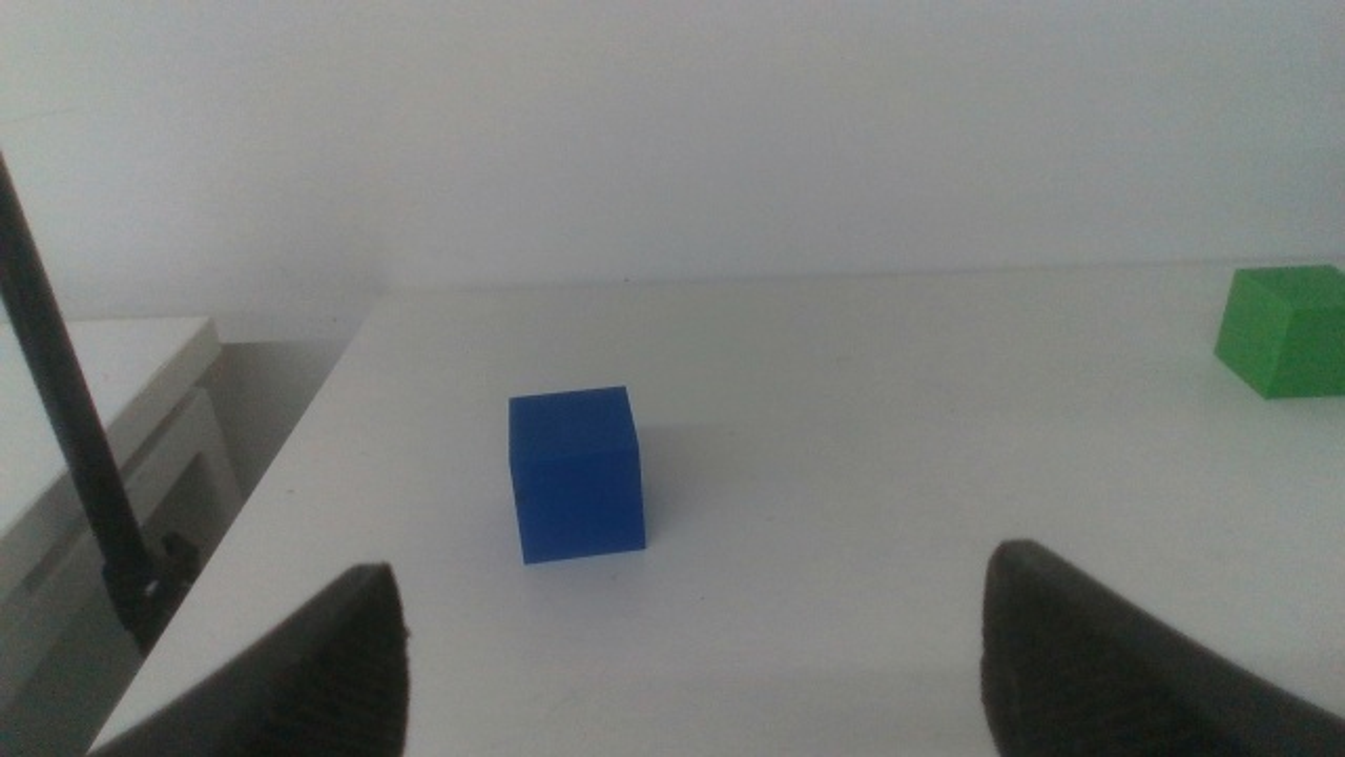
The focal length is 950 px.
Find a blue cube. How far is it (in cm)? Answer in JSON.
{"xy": [576, 474], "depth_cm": 36.1}
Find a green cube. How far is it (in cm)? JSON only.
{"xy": [1285, 333], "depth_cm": 45.5}
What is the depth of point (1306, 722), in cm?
7.5
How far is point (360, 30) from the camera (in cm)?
57.0
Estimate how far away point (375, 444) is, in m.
0.475
